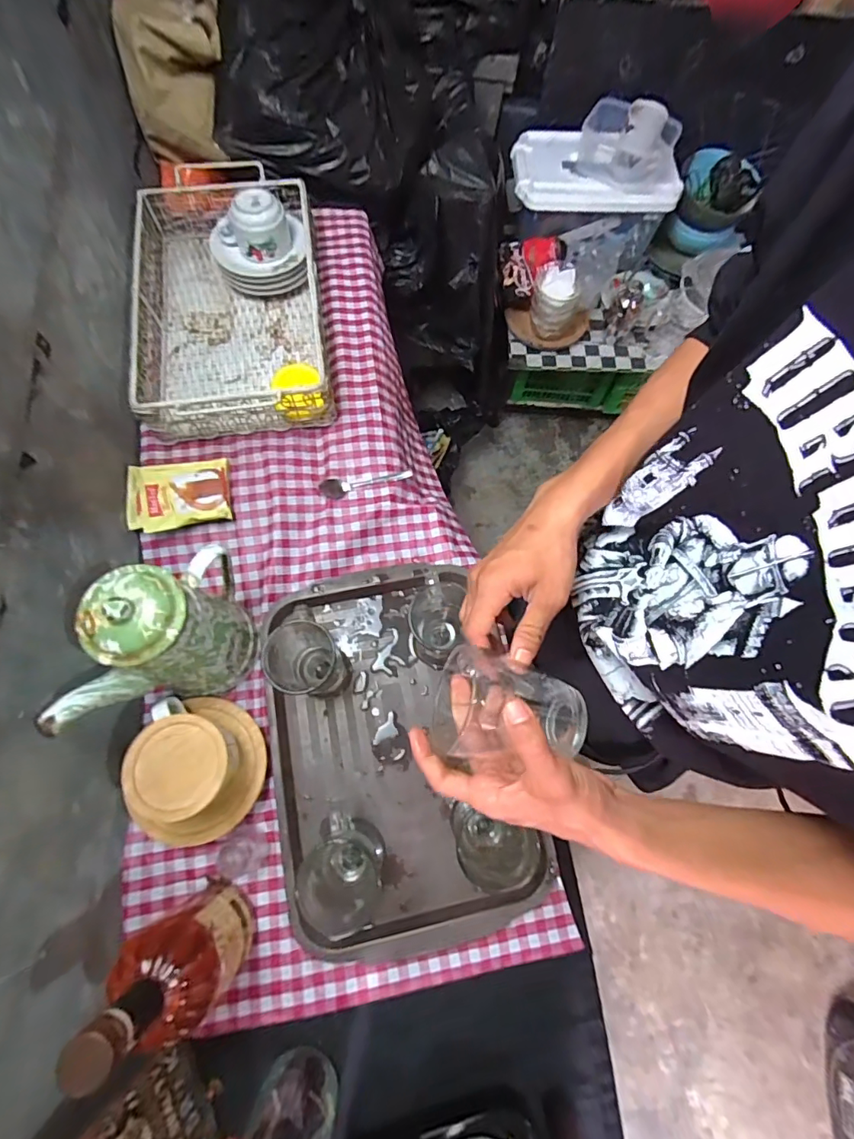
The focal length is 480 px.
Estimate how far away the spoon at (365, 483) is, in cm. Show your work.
Opposite edges: (318, 487), (412, 476)
Real size parallel to the image plane: about 13.3 cm
Size in pixels = sqrt((412 - 318)^2 + (487 - 476)^2) = 95 px
Depth = focal length * real size / size in pixels = 480 * 13.3 / 95 = 67.2 cm
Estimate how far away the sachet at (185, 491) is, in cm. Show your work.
Opposite edges: (125, 501), (230, 492)
Real size parallel to the image plane: about 14.3 cm
Size in pixels = sqrt((230 - 125)^2 + (501 - 492)^2) = 105 px
Depth = focal length * real size / size in pixels = 480 * 14.3 / 105 = 65.4 cm
